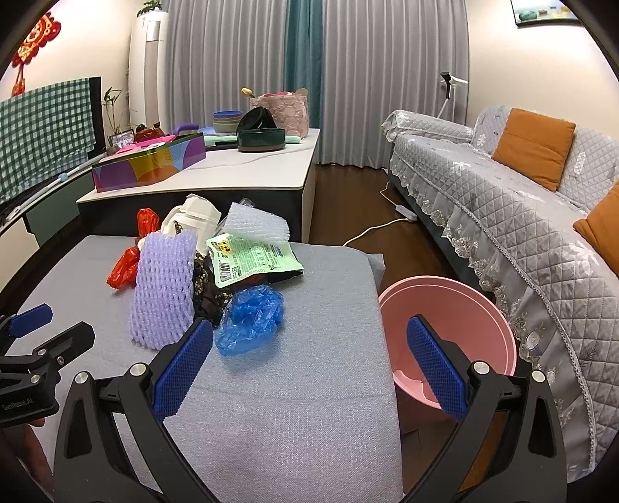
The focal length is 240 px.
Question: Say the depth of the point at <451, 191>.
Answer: I'd say 750 millimeters.

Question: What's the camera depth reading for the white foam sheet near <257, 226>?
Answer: About 308 millimeters.

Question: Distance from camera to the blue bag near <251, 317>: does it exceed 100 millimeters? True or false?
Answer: True

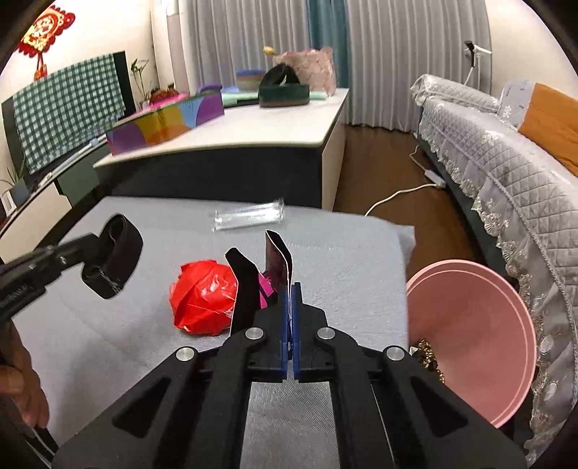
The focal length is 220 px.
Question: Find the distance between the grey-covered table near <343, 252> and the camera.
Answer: 250 millimeters or so.

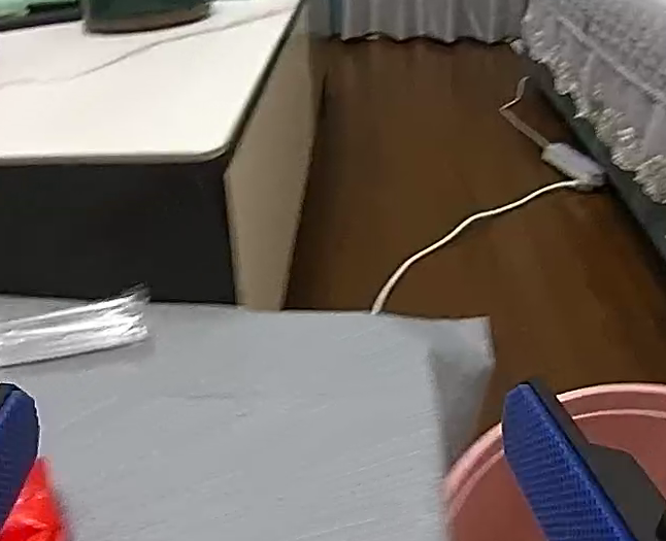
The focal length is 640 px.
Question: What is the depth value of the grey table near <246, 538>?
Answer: The grey table near <246, 538> sits about 243 millimeters away.

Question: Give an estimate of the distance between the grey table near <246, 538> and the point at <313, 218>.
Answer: Best guess: 867 millimeters.

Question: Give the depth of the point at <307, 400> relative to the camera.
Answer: That's 310 millimeters.

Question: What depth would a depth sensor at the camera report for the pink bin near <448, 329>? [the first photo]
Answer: About 398 millimeters from the camera.

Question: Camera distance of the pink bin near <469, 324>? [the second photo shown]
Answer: Approximately 274 millimeters.

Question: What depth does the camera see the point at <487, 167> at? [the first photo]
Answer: Roughly 723 millimeters from the viewpoint.

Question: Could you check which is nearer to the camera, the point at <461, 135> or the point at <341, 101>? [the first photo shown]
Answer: The point at <461, 135>.

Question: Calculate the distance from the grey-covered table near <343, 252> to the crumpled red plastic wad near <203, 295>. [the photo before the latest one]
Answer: About 158 millimeters.

